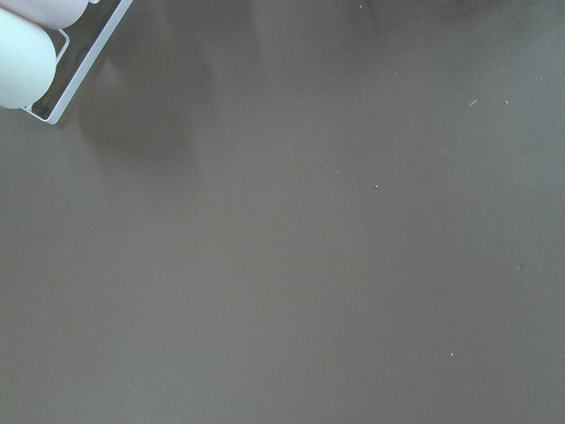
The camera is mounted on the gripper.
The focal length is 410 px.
Prompt: If I'm looking through this camera, how far away is the spot at column 314, row 176?
[1] 41.8 cm
[2] 21.0 cm
Response: [1] 41.8 cm

Prompt: Please report the distance between the lens and the spot at column 257, row 26.
[1] 72.6 cm
[2] 14.5 cm
[3] 42.4 cm
[4] 24.8 cm
Response: [3] 42.4 cm

Prompt: Please report the distance between the lens and the spot at column 161, row 321.
[1] 77.9 cm
[2] 42.2 cm
[3] 22.8 cm
Response: [2] 42.2 cm

Prompt: For the log: distance between the spot at column 456, row 288 and the spot at column 257, row 26?
[1] 33.5 cm
[2] 59.5 cm
Response: [1] 33.5 cm

Prompt: So is the spot at column 456, row 288 further from the camera than 70 cm, would you say?
[1] No
[2] Yes
Response: [1] No

Prompt: Tell me if the spot at column 169, row 100 is nearer to the camera than 93 cm.
[1] Yes
[2] No
Response: [1] Yes

Prompt: Depth estimate for the spot at column 337, row 117, please.
[1] 41.8 cm
[2] 27.4 cm
Response: [1] 41.8 cm

Prompt: Distance between the spot at column 161, row 321 and the spot at column 337, row 117 please
[1] 19.5 cm
[2] 27.6 cm
Response: [2] 27.6 cm

